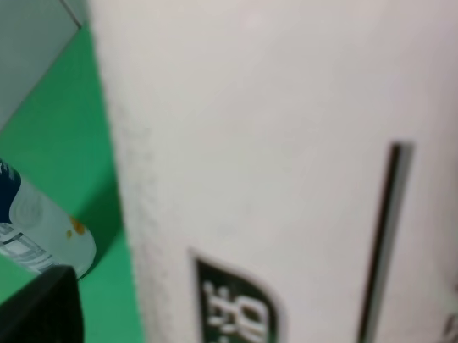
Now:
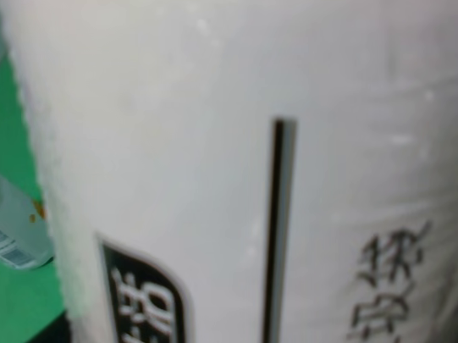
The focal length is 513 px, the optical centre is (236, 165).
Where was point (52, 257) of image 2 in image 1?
[86, 272]
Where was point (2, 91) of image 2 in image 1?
[41, 108]
